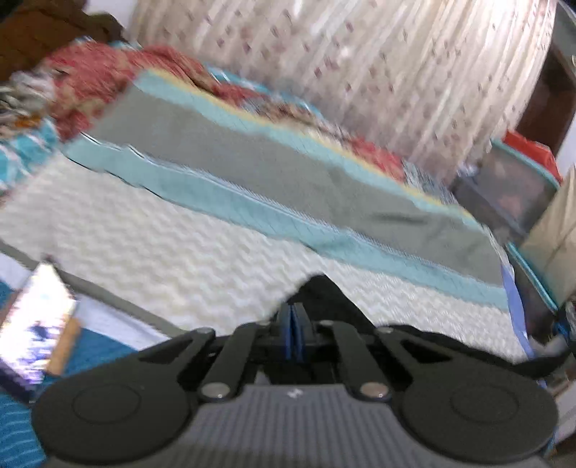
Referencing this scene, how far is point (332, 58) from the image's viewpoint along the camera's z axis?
3.233 feet

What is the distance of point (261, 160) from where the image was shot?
606 millimetres

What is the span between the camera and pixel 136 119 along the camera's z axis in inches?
20.39

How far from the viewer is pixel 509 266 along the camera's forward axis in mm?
742

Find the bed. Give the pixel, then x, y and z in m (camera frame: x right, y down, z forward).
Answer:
[151, 259], at (-0.202, 0.015, 0.340)

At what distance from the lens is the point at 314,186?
24.85 inches

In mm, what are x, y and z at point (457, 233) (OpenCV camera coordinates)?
(504, -49, 733)

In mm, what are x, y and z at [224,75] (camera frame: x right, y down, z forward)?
(-308, -750, 960)

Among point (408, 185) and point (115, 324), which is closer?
point (115, 324)

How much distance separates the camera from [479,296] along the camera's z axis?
0.639 meters

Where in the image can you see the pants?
(326, 293)

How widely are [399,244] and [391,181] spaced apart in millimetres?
247

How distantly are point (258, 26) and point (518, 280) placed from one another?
147.3cm

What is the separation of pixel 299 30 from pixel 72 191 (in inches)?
43.37

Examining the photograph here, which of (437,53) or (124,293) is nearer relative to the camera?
(124,293)

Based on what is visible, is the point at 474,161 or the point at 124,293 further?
the point at 474,161

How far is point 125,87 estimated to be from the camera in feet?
1.709

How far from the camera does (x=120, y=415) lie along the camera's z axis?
43 millimetres

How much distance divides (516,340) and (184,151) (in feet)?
3.295
